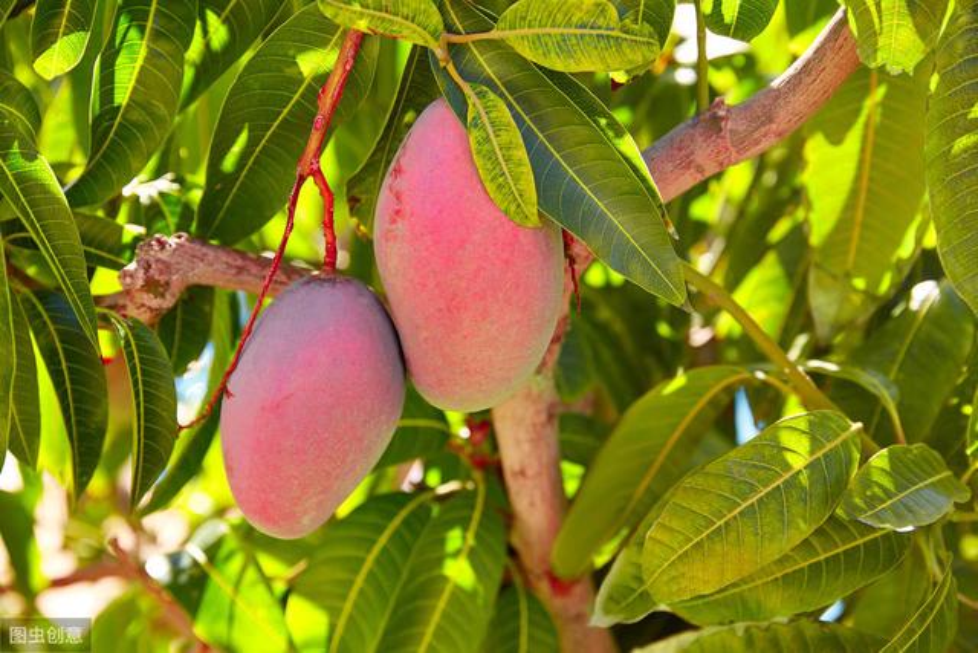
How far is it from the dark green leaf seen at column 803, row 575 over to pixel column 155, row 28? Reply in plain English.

The segment joining the dark green leaf seen at column 803, row 575 and pixel column 155, row 28 has a length of 14.4 in.

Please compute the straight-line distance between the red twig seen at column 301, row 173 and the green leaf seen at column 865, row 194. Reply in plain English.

In the real scene, the red twig seen at column 301, row 173 and the green leaf seen at column 865, row 194 are separated by 14.1 in, point to point.

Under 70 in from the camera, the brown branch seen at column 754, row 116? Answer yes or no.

yes

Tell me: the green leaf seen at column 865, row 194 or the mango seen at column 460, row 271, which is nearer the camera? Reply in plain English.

Comparing how far the green leaf seen at column 865, row 194 and the mango seen at column 460, row 271 are from the camera, the nearer is the mango.

